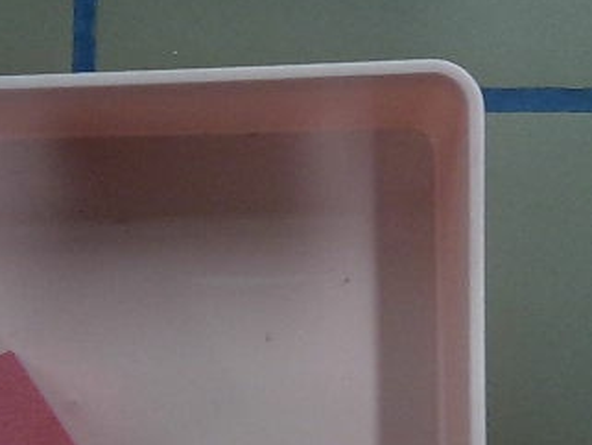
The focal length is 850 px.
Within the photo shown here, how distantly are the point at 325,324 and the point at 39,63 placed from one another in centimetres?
16.4

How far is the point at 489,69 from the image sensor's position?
1.127ft

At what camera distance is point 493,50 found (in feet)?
1.126

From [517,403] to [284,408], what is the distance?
9.5 cm

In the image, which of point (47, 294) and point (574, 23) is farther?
point (47, 294)

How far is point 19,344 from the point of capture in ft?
1.219

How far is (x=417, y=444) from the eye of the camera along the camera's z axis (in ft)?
1.149

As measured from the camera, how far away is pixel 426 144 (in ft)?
1.134

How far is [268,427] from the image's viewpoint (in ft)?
1.174

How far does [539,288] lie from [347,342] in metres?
0.081

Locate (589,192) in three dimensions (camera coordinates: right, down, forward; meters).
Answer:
(0.119, -0.012, 0.340)

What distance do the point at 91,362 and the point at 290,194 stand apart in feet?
0.359

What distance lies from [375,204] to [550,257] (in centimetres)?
7.5

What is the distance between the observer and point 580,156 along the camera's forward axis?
34.0 centimetres

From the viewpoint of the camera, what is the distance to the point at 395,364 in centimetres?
35.0

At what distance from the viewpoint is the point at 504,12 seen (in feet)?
1.123

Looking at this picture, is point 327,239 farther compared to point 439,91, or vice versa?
point 327,239

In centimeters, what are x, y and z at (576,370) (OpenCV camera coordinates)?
(11.4, 6.0, 34.2)

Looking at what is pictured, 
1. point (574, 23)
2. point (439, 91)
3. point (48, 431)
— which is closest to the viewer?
point (439, 91)

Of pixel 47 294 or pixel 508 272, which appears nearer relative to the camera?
pixel 508 272

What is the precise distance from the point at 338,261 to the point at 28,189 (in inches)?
5.31

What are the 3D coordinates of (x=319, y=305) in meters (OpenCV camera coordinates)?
(0.010, 0.034, 0.354)

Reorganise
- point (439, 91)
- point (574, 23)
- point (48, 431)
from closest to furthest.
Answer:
point (439, 91)
point (574, 23)
point (48, 431)
